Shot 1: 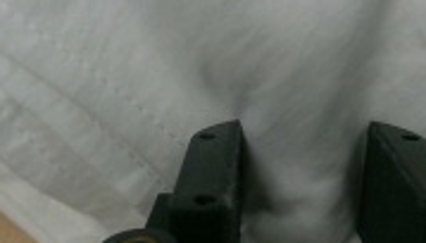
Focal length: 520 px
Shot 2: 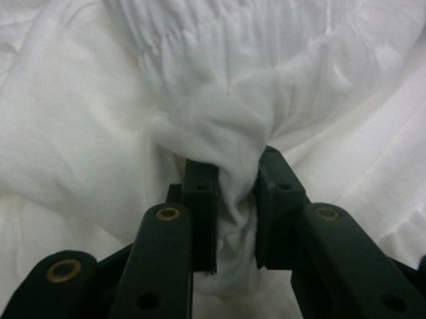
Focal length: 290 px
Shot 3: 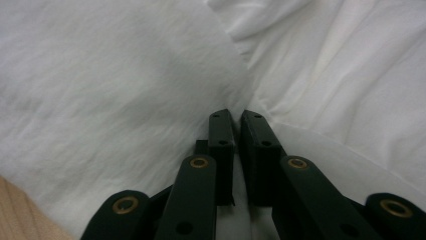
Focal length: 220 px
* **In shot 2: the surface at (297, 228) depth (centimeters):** 7.5
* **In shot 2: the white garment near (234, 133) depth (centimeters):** 9.3
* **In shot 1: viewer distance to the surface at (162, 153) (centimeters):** 10.3
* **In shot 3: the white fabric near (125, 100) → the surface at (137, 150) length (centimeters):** 3.1
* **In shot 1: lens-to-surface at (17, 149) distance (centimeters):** 10.1
